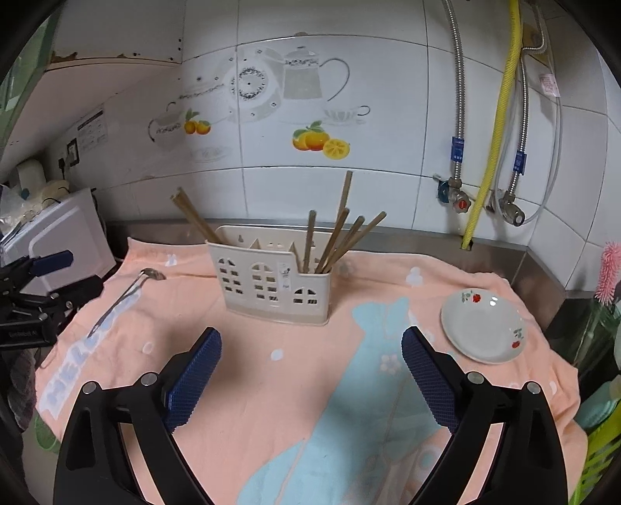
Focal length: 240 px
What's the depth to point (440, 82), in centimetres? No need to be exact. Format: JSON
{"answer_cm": 27}
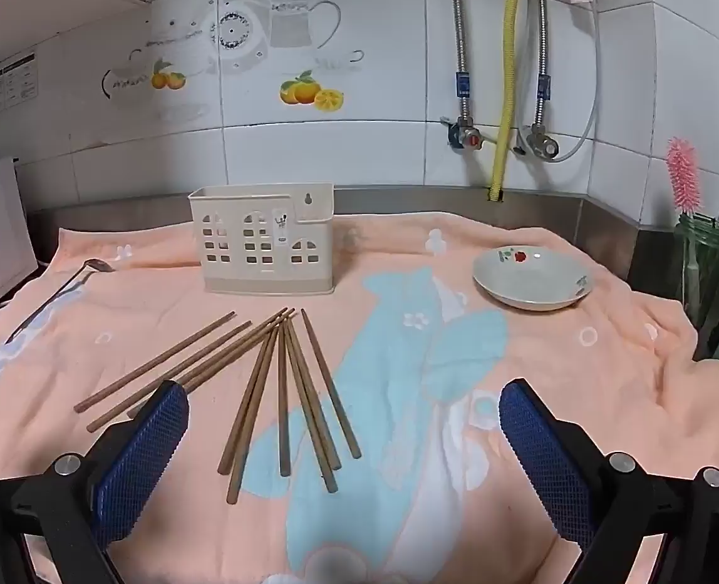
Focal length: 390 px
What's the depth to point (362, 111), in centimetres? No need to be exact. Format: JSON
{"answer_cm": 56}
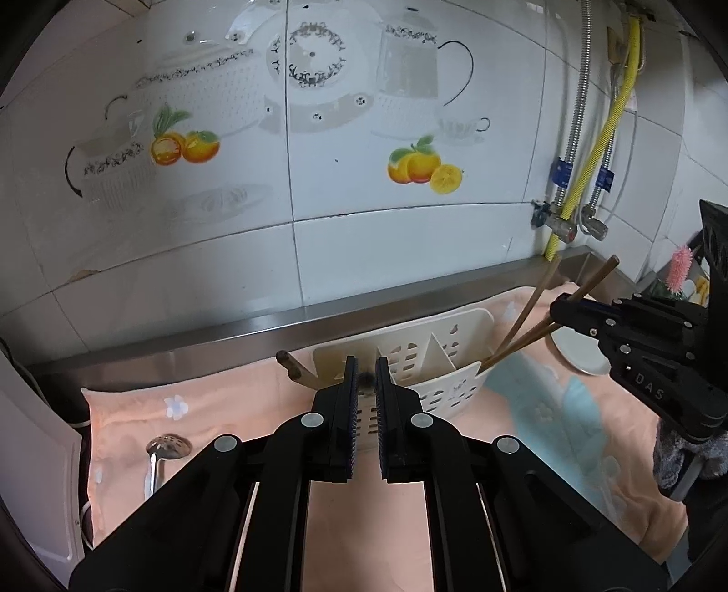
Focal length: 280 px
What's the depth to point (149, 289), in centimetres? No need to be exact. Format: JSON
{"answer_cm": 24}
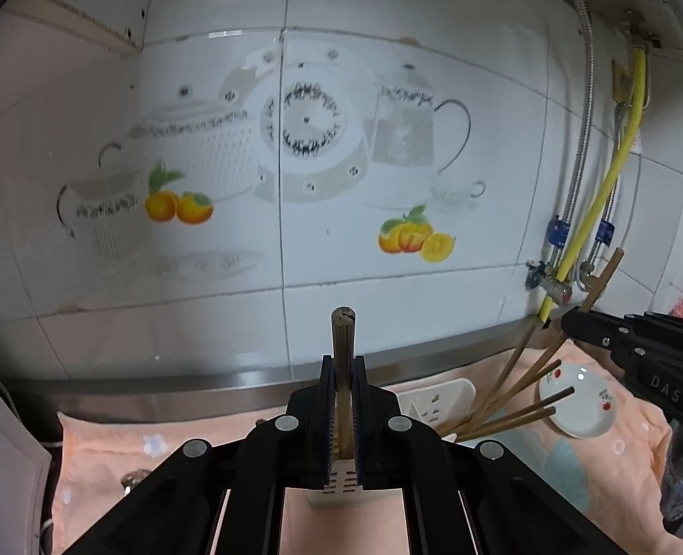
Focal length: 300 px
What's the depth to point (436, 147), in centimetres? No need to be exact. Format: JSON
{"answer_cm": 27}
